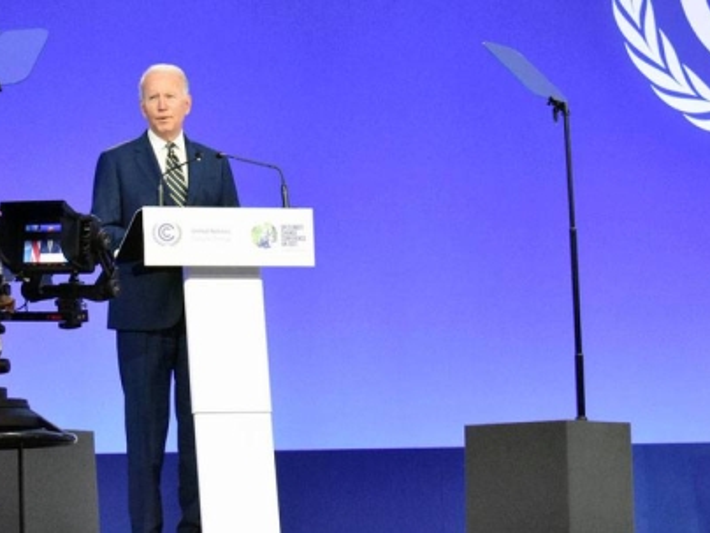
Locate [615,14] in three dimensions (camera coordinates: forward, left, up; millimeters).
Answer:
(14461, -1286, 1238)

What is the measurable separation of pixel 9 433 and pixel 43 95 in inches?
215

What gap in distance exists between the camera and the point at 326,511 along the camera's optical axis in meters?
12.5

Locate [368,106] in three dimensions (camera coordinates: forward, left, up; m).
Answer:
(13.31, -0.06, 0.73)

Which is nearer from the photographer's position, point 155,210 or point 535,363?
point 155,210

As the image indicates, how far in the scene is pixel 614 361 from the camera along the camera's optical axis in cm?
1412

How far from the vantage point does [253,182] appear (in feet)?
42.3

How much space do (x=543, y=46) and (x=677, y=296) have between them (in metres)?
1.41

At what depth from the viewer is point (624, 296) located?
14188mm

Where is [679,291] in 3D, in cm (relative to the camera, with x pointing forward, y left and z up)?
(1439, -159, -12)

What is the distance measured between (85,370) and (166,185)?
136 inches

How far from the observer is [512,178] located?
13.8 m

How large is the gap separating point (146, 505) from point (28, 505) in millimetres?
2099

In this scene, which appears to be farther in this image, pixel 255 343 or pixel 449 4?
pixel 449 4

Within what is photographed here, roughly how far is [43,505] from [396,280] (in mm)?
3287

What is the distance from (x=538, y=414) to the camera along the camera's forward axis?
13722mm

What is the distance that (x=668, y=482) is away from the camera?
14.1m

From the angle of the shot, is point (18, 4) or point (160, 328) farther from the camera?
point (18, 4)

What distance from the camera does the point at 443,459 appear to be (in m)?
12.9

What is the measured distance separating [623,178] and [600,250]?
15.5 inches

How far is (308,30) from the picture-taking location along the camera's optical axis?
13.3m
